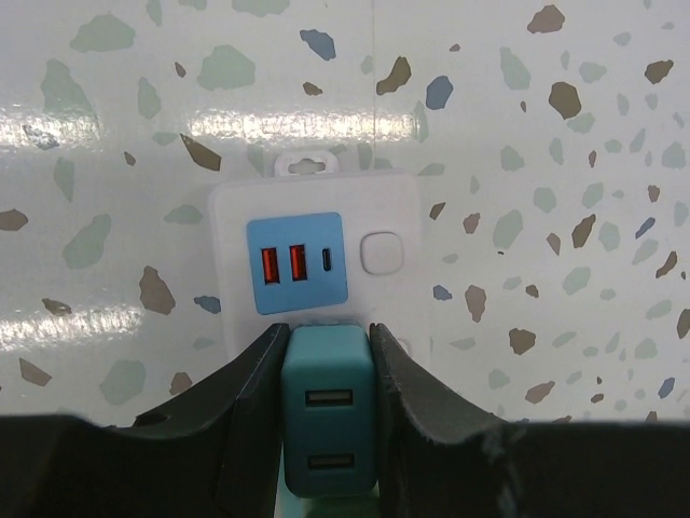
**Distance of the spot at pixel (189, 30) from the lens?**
15.4 centimetres

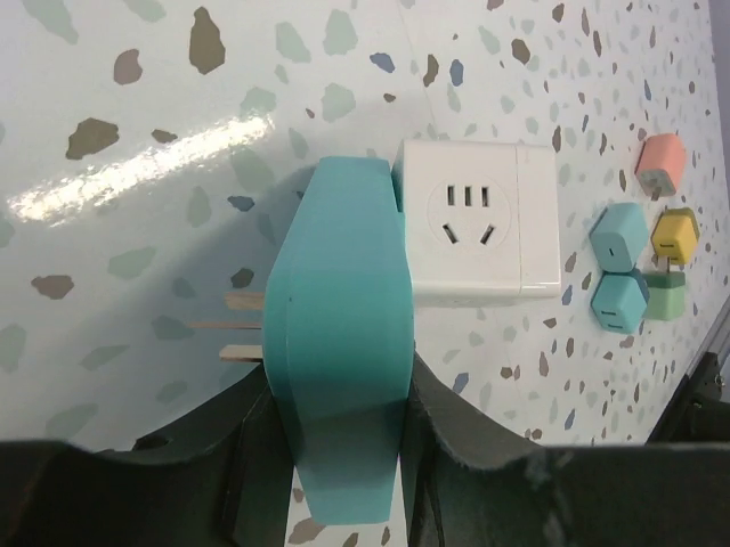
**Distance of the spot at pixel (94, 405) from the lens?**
15.6 centimetres

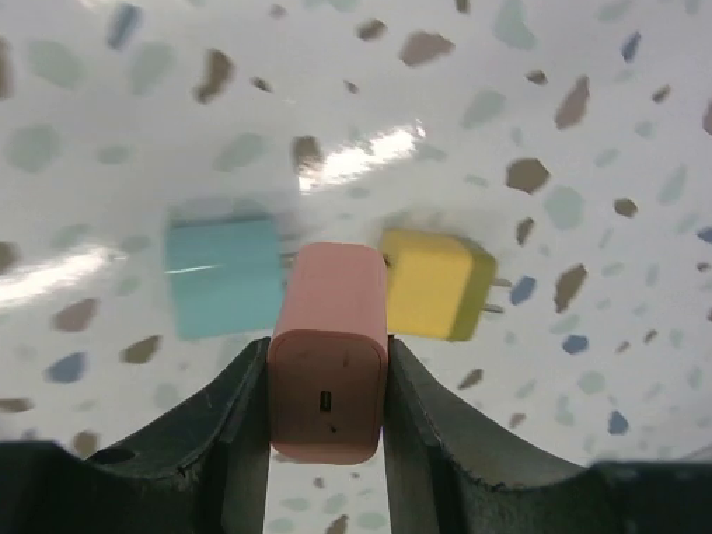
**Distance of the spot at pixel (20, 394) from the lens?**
22.9 centimetres

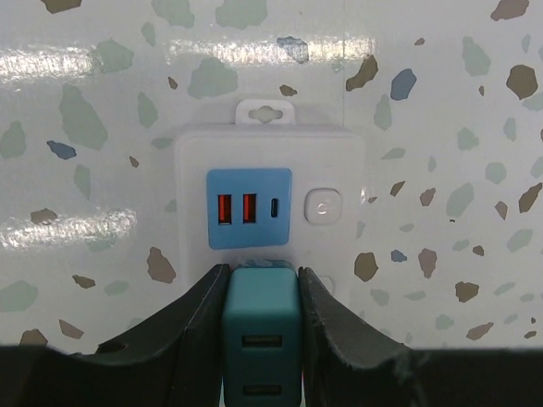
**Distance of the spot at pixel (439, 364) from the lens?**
3.2 centimetres

